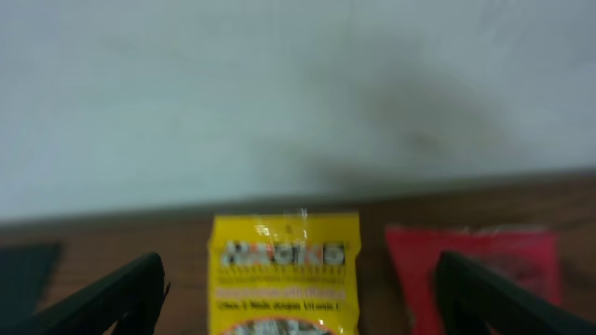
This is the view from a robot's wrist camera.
Give me the difference in range between the point at (225, 315) and the point at (220, 38), the first being farther. Answer in cm. Roughly is fine.

About 6 cm

What's the as-the-crow-flies distance from the point at (220, 38) to the point at (246, 211), in cm? Roughly is fine.

About 15 cm

Let me know the depth of the point at (246, 211). Answer in cm. Roughly is fine.

About 26 cm

Estimate the camera's range to the point at (534, 62). Answer in cm. Roughly is fine.

About 18 cm

